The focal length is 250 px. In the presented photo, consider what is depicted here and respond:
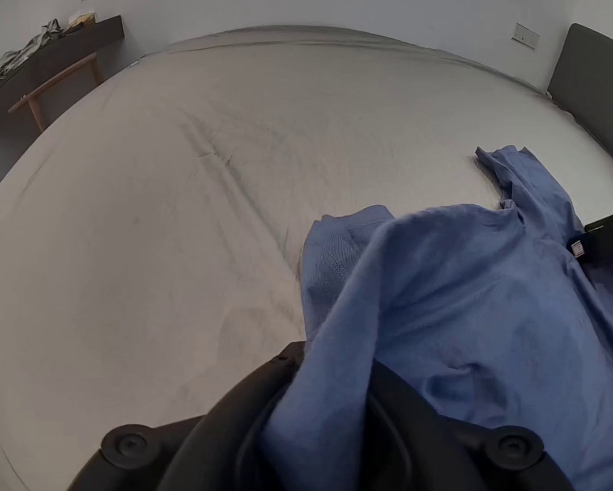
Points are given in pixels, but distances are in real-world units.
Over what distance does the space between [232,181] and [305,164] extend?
7.7 cm

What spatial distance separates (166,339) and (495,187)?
0.37 meters

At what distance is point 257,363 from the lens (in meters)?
0.15

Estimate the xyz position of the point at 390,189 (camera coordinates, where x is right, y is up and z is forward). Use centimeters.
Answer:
(8.3, 5.5, 23.8)

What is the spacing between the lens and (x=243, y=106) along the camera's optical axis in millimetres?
342

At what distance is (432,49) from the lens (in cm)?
81.6

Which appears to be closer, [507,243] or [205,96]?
[507,243]

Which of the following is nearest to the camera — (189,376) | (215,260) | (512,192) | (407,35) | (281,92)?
(189,376)

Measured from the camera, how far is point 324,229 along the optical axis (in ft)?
0.64

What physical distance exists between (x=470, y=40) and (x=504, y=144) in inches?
38.99

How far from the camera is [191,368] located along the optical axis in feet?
0.47

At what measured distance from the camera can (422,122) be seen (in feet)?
1.09

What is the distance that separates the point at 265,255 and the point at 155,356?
110mm

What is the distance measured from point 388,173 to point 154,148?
294 mm

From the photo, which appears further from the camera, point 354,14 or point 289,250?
point 354,14

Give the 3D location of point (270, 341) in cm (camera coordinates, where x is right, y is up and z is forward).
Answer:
(-2.3, -6.1, 15.5)

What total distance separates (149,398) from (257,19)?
127.9cm

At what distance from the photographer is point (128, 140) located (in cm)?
30.0

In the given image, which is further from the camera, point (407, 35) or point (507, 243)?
point (407, 35)

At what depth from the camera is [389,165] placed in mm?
260

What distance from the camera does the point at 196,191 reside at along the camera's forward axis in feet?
0.76

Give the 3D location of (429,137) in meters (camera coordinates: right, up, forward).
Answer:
(0.170, 0.150, 0.307)

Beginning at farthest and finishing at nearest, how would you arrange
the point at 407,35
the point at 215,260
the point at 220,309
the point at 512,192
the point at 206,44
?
the point at 407,35 > the point at 206,44 > the point at 512,192 > the point at 215,260 > the point at 220,309
